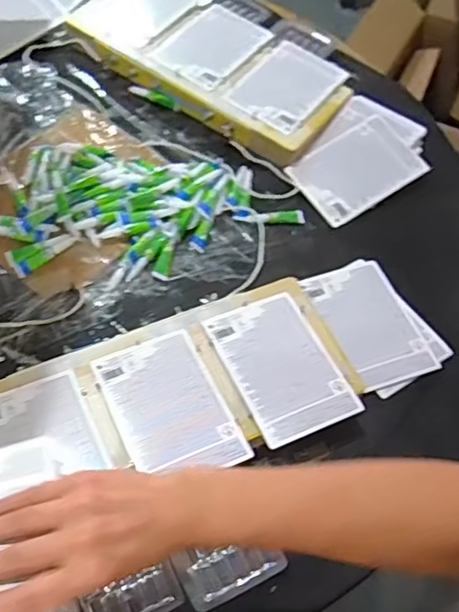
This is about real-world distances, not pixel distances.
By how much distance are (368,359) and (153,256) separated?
0.298 m

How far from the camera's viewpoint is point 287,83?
0.918 meters

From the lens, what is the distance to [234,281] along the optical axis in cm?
75.6

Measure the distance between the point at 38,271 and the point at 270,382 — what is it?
1.046 feet

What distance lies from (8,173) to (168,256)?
25.1 cm

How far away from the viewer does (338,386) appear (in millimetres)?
635

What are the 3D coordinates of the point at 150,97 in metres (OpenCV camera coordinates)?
(-0.122, -0.304, 0.911)

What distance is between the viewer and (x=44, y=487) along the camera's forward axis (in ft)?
1.090

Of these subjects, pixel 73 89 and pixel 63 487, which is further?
pixel 73 89

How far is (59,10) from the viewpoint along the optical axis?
964 millimetres

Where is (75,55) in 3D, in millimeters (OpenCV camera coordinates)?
(-242, -379, 940)

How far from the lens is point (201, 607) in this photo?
0.516 metres

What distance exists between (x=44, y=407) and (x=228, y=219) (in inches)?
14.37

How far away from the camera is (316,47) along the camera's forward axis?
101.7 centimetres

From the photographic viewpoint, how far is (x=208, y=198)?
781mm

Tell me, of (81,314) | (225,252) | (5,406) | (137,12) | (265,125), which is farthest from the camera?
(137,12)

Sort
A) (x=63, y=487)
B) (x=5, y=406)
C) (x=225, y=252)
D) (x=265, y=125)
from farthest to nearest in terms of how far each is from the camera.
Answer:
(x=265, y=125), (x=225, y=252), (x=5, y=406), (x=63, y=487)

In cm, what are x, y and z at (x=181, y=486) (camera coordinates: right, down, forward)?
(-3.1, 11.8, 36.2)

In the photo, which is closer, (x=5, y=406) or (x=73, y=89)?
(x=5, y=406)

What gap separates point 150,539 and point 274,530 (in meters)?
0.088

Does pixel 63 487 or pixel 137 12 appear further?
pixel 137 12

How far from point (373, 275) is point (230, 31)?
456 millimetres

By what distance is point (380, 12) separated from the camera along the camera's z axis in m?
1.693
